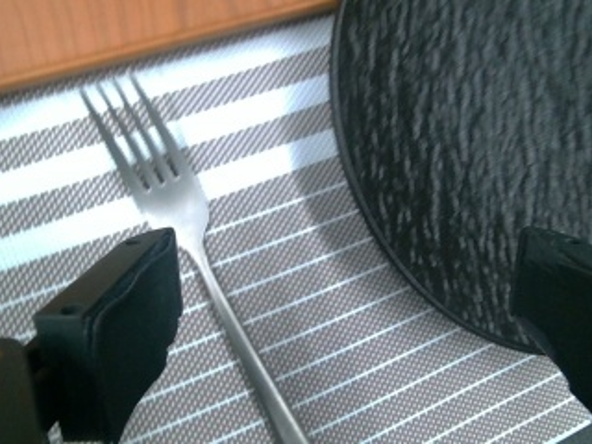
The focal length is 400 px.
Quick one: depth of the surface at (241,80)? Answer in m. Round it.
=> about 0.16 m
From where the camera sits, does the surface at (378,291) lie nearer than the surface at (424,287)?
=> nope
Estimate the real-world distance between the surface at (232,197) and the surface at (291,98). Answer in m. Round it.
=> about 0.05 m
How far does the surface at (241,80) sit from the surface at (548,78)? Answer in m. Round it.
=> about 0.13 m
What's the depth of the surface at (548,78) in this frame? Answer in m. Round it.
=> about 0.17 m
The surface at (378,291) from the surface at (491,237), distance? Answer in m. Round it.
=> about 0.05 m
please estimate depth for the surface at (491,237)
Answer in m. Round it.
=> about 0.16 m
